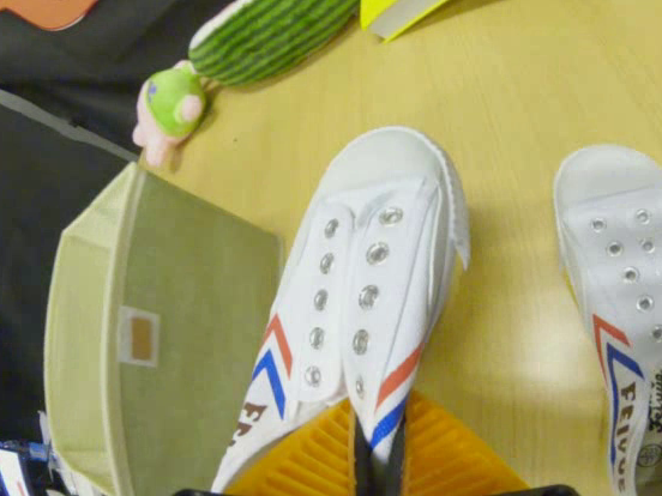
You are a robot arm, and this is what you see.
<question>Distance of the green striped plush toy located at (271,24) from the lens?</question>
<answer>Around 432 millimeters.</answer>
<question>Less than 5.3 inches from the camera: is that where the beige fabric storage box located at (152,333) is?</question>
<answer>No.</answer>
